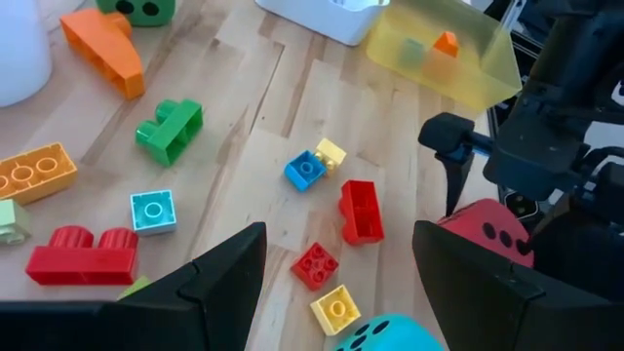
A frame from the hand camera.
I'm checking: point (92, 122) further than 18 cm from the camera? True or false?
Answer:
True
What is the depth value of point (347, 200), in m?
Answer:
Close to 0.329 m.
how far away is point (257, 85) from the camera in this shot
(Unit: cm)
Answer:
39.8 cm, roughly.
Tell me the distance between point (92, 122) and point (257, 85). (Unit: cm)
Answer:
Somewhere around 18.4 cm.
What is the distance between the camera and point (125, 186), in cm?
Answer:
Close to 28.8 cm.
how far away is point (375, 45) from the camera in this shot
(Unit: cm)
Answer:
Somewhere near 47.9 cm.
